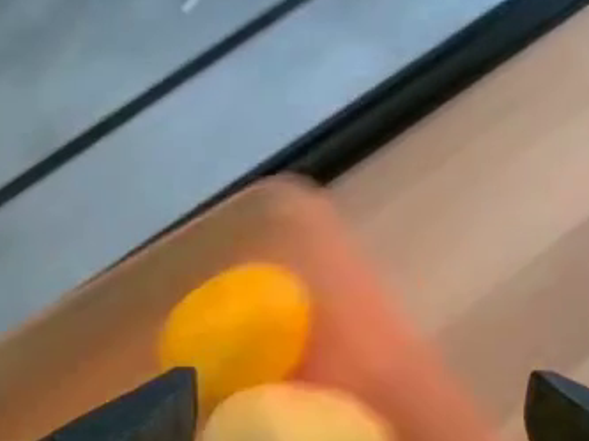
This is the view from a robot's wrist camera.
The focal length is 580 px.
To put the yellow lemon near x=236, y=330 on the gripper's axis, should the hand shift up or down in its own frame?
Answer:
down
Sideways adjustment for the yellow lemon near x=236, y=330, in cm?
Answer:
left 3.8 cm
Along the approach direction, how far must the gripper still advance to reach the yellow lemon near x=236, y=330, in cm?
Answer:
10.3 cm
